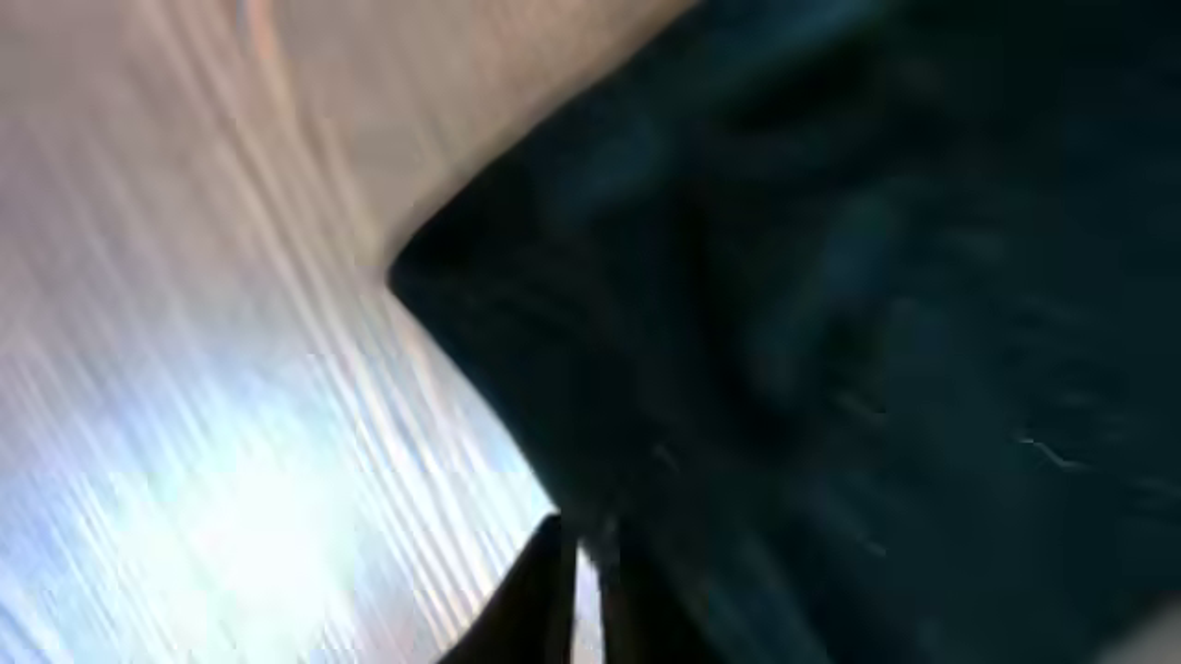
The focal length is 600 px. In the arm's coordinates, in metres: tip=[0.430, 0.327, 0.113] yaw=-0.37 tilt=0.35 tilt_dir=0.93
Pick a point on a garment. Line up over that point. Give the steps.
Garment: pixel (794, 292)
Going straight down, the gripper lands at: (561, 393)
Gap right in the picture ≈ 0.078 m
Gap up in the picture ≈ 0.034 m
Picture right, in the arm's axes = (cos(yaw), sin(yaw)) = (cos(-0.37), sin(-0.37)) = (0.932, -0.362)
Picture up, in the arm's axes = (-sin(yaw), cos(yaw)) = (0.362, 0.932)
Move = gap right × picture right + gap up × picture up = 0.078 × (0.932, -0.362) + 0.034 × (0.362, 0.932) = (0.085, 0.003) m
Target = tip + move = (0.430, 0.327) + (0.085, 0.003) = (0.515, 0.330) m
Length of the move = √(0.085² + 0.003²) = 0.085 m
Lined up before moving (within 0.02 m)? 0.085 ≥ 0.02, so no
